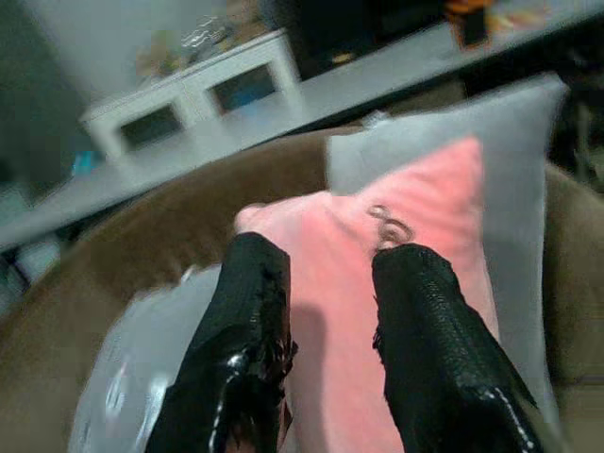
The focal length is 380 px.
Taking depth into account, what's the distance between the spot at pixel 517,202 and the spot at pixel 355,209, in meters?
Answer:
0.228 m
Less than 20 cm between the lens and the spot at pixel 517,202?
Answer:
no
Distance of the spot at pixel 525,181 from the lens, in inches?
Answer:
14.8 in
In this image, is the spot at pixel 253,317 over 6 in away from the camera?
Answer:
no
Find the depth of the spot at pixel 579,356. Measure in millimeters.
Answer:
447 mm
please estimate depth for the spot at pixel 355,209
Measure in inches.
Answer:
9.5 in
